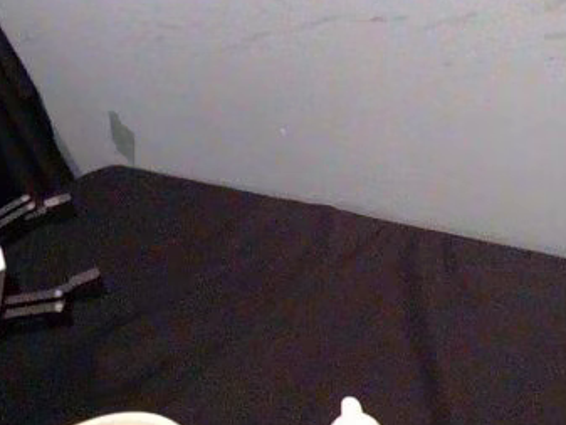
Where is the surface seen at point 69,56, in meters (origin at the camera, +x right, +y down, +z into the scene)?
(-0.272, -0.199, 0.874)

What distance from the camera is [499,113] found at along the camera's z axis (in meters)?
0.442

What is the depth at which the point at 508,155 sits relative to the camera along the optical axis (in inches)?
17.93

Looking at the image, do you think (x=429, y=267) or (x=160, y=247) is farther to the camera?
(x=160, y=247)

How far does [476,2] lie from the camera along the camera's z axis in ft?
1.351

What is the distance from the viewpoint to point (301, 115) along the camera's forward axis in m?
0.597

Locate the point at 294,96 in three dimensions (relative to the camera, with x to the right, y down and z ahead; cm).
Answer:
(1.1, -10.2, 59.0)

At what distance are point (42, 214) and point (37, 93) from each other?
24.57 inches

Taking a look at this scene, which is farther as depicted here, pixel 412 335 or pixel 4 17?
pixel 4 17

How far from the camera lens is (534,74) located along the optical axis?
0.408 meters

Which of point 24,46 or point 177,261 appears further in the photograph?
point 24,46

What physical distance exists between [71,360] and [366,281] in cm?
25.3

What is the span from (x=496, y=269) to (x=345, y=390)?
14.4cm

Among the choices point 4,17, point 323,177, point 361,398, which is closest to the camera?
point 361,398

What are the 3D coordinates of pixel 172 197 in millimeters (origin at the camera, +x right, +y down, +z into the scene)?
(-127, -17, 775)

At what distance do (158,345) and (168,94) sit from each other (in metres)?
0.322

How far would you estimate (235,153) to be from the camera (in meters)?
0.714

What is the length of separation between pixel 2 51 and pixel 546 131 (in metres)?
0.819

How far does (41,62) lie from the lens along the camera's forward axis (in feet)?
3.100

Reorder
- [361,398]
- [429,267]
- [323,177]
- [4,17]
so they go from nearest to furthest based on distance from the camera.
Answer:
[361,398] < [429,267] < [323,177] < [4,17]

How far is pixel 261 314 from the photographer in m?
0.516

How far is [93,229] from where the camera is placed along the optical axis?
2.553 ft

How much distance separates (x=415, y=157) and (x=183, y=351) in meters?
0.236
